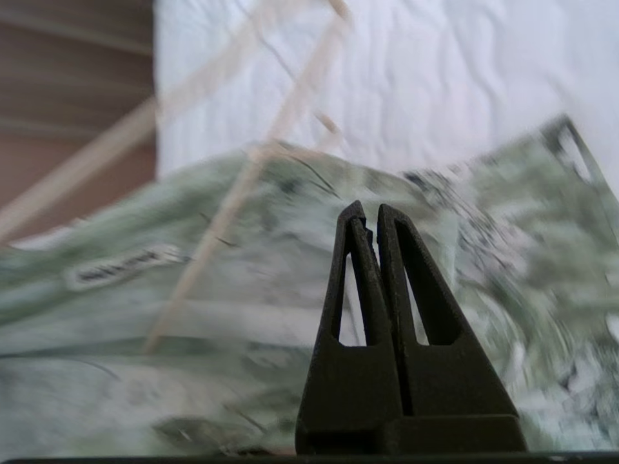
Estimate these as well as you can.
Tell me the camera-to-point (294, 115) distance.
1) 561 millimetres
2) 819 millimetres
1)
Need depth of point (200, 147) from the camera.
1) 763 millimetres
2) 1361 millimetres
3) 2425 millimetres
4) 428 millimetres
1)
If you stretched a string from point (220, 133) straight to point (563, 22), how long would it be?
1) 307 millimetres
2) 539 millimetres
2)
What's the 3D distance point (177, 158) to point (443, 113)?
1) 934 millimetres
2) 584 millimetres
2)
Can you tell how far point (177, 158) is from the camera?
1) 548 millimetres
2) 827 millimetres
2)
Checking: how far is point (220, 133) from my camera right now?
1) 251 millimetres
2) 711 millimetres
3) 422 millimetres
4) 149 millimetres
2)
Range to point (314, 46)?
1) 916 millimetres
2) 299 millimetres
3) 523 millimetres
3)
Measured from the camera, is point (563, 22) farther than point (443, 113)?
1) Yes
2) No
2)
